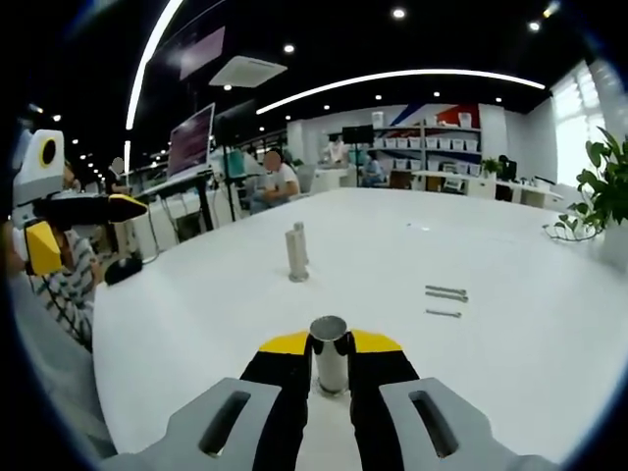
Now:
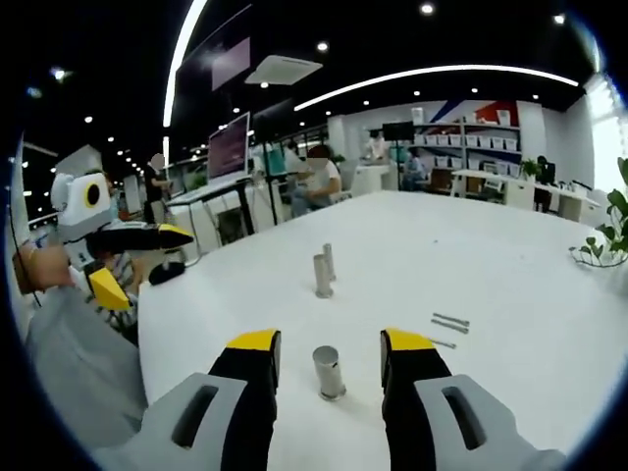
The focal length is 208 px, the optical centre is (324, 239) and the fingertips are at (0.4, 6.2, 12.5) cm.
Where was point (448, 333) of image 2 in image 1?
[447, 303]
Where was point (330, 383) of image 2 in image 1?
[332, 374]
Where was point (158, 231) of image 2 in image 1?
[108, 199]
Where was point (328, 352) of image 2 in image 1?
[332, 325]
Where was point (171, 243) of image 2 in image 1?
[122, 216]
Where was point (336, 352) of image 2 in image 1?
[343, 324]
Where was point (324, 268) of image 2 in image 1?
[298, 247]
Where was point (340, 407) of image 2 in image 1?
[342, 404]
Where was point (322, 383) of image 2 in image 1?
[321, 374]
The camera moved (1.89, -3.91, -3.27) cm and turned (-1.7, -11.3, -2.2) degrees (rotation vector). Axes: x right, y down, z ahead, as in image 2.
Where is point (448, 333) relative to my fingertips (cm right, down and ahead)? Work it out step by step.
In image 1: (447, 303)
Lens distortion: too large to triangulate
Estimated depth ≈ 19.6 cm
Right of the camera ≈ 14.7 cm
Down from the camera ≈ 11.2 cm
From the fingertips = (right, down, depth) - fingertips = (14.7, 11.2, 19.6) - (0.4, 6.2, 12.5) = (14.3, 5.0, 7.1) cm
Between the fingers? no
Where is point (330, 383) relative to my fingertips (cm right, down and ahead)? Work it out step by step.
In image 1: (332, 374)
Lens distortion: noticeable, but triangulation still works here
With the camera's turn undone = (332, 374) rotated by (1.7, 11.3, 2.2) degrees = (368, 370)
Shift in x = 368 - 330 = 38 px
Pixels from centre = 368 - 324 = 44 px
Depth = (focal length * move right - pixels from centre * move ahead) / shift = (208 * 1.89 - 44 * (-3.27)) / 38 = (393.12 - (-143.88)) / 38 = 537 / 38 = 14.1 cm
Right of the camera ≈ 0.5 cm
Down from the camera ≈ 11.8 cm
From the fingertips = (right, down, depth) - fingertips = (0.5, 11.8, 14.1) - (0.4, 6.2, 12.5) = (0.1, 5.6, 1.6) cm
Between the fingers? no
